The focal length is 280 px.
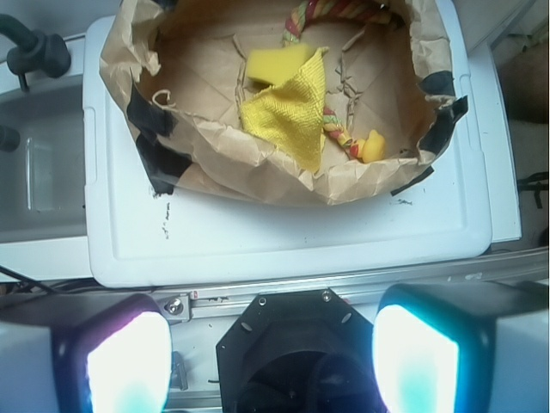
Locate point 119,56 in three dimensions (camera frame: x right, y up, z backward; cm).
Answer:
(-9.7, 10.5, -18.5)

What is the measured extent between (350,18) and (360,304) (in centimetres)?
29.2

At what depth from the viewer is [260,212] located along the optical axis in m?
0.28

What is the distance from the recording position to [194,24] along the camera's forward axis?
28.3 centimetres

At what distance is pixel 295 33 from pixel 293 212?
17.9 cm

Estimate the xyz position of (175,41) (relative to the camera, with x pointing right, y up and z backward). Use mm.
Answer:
(-88, 174, -284)

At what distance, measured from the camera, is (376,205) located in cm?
28.1

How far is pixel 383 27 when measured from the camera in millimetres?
280

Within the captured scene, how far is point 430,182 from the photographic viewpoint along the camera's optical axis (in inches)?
11.08

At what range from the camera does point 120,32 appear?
7.18 inches

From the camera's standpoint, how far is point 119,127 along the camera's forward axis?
0.29 meters

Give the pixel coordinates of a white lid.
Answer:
(284, 231)

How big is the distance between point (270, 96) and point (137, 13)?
4.39 inches

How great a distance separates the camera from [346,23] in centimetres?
28.7

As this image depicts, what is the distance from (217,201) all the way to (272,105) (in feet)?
0.35
